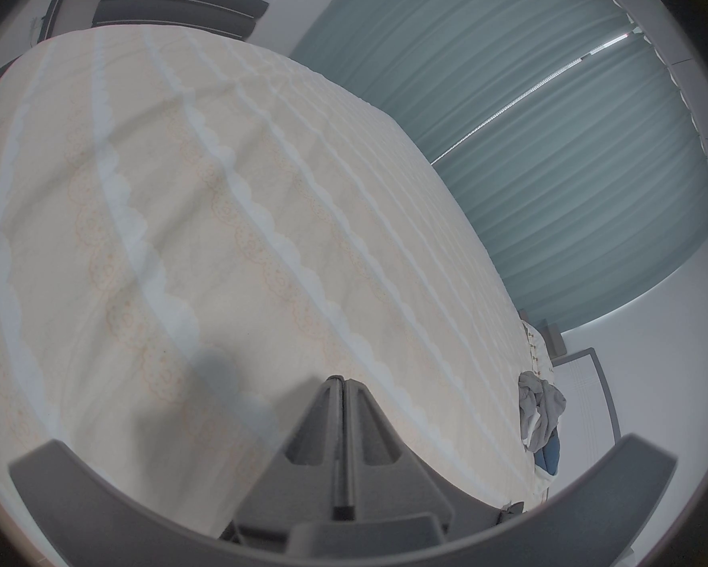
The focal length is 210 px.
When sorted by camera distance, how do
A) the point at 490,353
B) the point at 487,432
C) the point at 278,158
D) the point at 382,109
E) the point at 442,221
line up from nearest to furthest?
1. the point at 278,158
2. the point at 487,432
3. the point at 490,353
4. the point at 442,221
5. the point at 382,109

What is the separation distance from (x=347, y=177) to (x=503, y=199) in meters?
1.438

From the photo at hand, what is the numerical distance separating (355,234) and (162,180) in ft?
0.516

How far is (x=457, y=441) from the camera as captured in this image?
0.596ft

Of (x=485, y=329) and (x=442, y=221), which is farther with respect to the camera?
(x=442, y=221)

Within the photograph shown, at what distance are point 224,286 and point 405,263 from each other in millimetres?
194

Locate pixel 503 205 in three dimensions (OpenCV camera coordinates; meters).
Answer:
(1.012, -0.514, 1.176)

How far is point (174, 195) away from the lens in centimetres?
8.6

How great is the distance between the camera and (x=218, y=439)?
6.7 centimetres

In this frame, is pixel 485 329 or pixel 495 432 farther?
pixel 485 329

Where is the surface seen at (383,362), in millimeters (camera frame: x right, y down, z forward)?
(23, 60, 154)

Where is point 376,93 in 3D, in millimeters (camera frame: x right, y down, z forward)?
(185, -1369, 1164)

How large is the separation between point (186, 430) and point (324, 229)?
0.157 metres

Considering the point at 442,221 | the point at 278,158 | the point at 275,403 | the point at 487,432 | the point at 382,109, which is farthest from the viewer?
the point at 382,109

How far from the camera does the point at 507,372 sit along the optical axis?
0.422m

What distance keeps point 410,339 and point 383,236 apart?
0.115m

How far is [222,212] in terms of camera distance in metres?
0.106

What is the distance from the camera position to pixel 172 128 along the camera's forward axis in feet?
0.302

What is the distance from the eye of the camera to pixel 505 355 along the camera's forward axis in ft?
1.504

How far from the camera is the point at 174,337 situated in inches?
2.81

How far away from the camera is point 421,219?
0.359m

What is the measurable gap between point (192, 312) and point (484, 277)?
739 millimetres

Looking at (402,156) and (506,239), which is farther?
(506,239)
